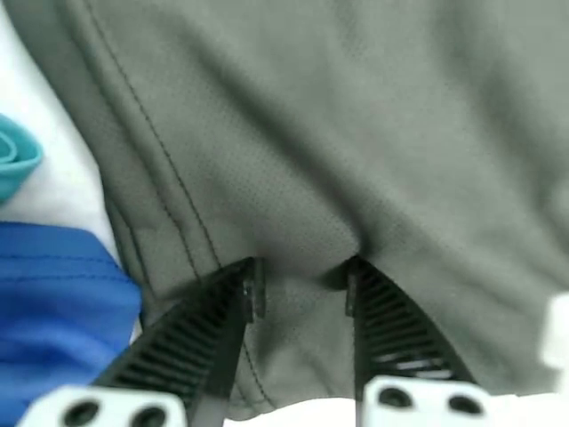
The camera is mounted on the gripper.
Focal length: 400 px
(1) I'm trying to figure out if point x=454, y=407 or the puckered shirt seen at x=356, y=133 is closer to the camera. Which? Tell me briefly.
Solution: Point x=454, y=407, I think.
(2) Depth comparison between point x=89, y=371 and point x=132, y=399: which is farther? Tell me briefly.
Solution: Farther: point x=89, y=371
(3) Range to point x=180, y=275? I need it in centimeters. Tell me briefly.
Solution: 12.7 centimetres from the camera.
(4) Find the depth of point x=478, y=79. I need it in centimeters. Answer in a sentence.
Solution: The camera is 11.7 centimetres from point x=478, y=79.
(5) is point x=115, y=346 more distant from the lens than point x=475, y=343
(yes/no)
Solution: no
